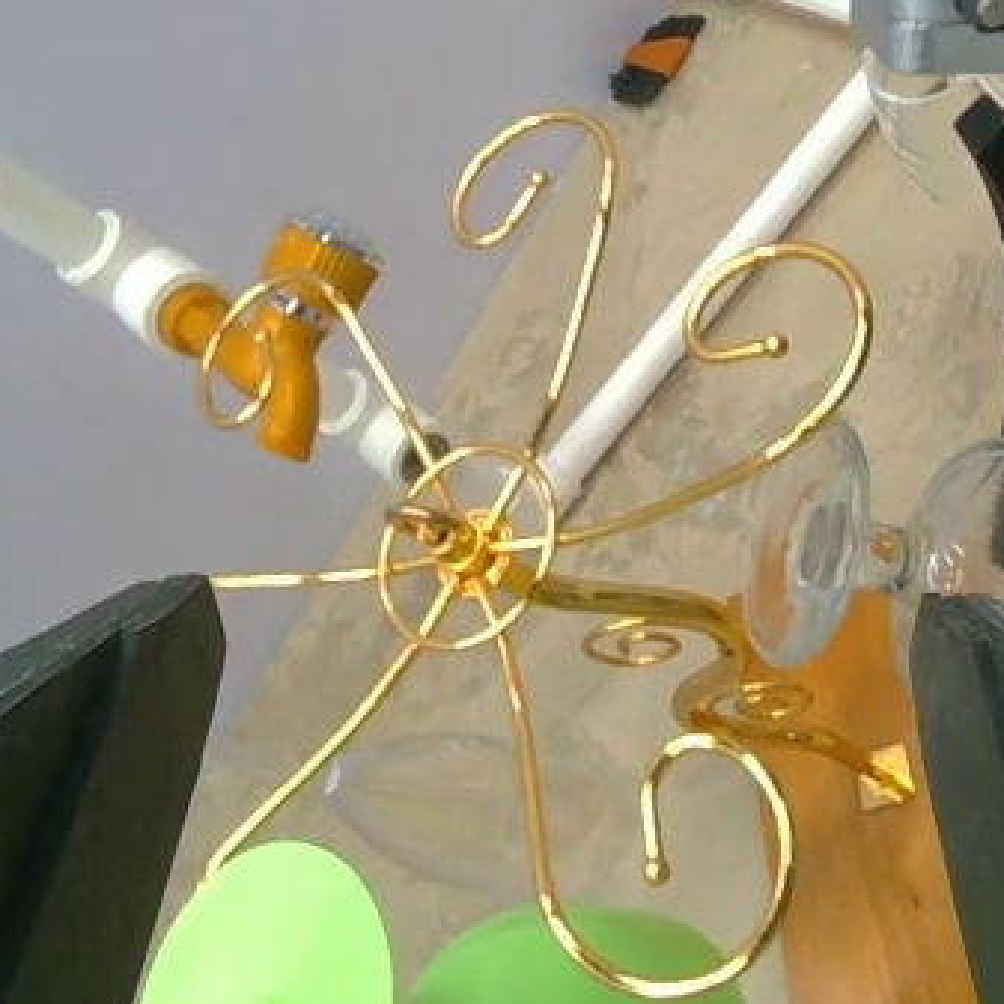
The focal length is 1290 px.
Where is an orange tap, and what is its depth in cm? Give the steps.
Position in the image: (314, 251)
Opposite edges: (230, 384), (371, 251)
Size in pixels = sqrt((371 - 230)^2 + (384 - 251)^2) = 194 px
True size ≈ 7.1 cm
Depth = focal length * true size / size in pixels = 1290 * 7.1 / 194 = 47.2 cm
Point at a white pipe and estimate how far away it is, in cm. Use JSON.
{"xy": [603, 421], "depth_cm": 73.2}
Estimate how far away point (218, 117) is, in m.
0.70
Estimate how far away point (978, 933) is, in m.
0.12
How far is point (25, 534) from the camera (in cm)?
68.9
